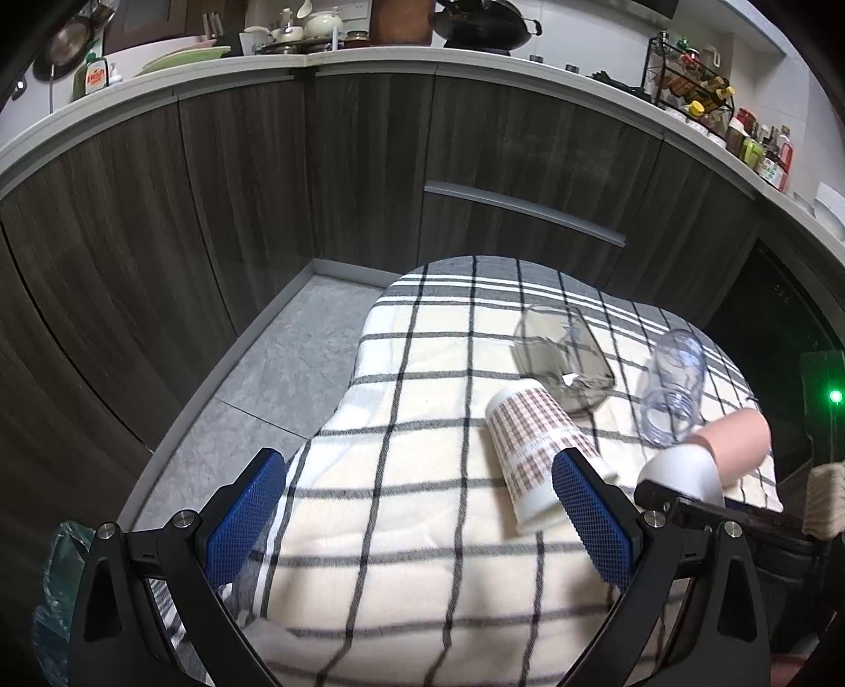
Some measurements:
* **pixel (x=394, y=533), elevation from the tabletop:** 0.0 cm
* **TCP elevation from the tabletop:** 10.2 cm
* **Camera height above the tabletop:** 22.2 cm
